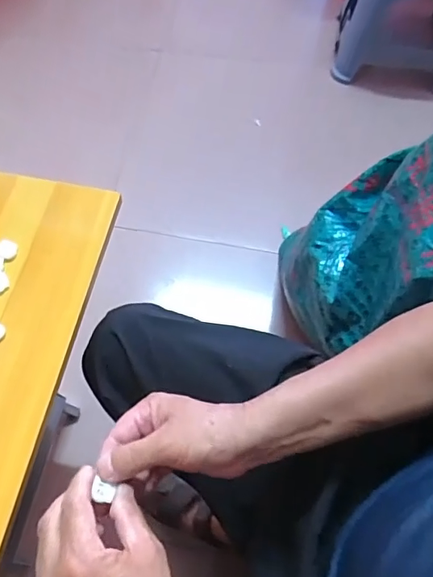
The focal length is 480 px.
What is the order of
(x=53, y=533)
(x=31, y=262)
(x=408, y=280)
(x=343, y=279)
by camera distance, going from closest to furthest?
(x=53, y=533)
(x=31, y=262)
(x=408, y=280)
(x=343, y=279)

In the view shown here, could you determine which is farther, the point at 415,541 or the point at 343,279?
the point at 343,279

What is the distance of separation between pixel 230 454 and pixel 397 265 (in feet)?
1.185

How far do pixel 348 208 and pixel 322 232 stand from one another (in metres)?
0.057

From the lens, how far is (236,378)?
1.590 feet

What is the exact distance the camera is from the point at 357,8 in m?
1.146

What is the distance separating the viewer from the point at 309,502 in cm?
47.6

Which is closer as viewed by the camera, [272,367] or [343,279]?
[272,367]

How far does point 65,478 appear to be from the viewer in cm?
86.1

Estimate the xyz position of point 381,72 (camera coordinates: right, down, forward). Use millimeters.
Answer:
(422, -559, 1282)

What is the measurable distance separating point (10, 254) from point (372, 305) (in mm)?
505

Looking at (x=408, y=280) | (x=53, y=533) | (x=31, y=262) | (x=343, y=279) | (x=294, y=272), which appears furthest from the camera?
(x=294, y=272)

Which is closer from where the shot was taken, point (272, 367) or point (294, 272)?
point (272, 367)

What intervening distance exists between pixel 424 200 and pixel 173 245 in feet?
2.044

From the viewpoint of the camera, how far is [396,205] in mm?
652

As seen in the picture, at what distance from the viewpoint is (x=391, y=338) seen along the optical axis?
1.365 ft

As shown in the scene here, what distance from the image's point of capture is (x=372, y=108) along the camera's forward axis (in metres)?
1.451

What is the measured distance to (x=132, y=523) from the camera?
0.346 metres

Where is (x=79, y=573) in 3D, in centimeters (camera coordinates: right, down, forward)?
(-8.5, 17.5, 29.4)

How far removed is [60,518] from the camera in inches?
12.74

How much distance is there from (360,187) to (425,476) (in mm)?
483

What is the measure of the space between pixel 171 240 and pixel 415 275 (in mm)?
624

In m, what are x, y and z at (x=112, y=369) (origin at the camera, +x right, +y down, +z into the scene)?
(-0.110, 0.084, 0.498)
